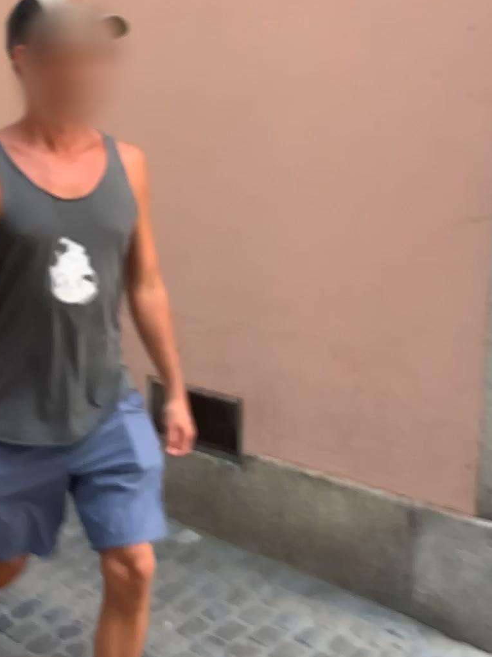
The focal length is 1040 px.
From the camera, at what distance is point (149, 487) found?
241 cm

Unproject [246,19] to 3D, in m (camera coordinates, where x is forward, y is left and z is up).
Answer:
(3.25, 0.00, 0.96)

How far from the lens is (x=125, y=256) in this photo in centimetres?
246

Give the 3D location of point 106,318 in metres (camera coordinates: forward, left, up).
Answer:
(2.40, 0.32, 0.02)

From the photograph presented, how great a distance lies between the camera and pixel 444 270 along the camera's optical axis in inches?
115

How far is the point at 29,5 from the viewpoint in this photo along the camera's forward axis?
2167mm

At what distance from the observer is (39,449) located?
7.69 ft

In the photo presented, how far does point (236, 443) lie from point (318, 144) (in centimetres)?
107

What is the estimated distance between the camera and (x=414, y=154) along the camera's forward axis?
115 inches

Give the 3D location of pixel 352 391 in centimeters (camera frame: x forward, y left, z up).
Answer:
(320, -33, -19)

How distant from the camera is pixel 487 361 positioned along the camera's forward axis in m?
2.89

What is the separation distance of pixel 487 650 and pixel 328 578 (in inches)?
22.7

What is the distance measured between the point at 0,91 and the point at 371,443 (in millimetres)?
2192

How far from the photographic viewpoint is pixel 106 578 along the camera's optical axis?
2407 mm

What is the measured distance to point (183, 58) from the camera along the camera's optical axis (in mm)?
3462

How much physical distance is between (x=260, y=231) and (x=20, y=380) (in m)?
1.24
